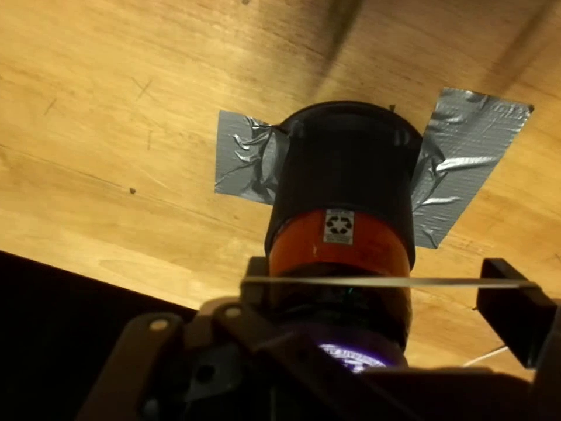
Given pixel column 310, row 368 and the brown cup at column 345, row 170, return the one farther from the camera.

The brown cup at column 345, row 170.

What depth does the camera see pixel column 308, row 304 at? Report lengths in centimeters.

16.6 centimeters.

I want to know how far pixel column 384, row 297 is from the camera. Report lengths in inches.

6.9 inches.

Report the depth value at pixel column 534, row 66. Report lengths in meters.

0.202 meters.

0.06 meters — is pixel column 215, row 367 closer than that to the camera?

No.

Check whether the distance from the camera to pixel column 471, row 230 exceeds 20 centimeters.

Yes.

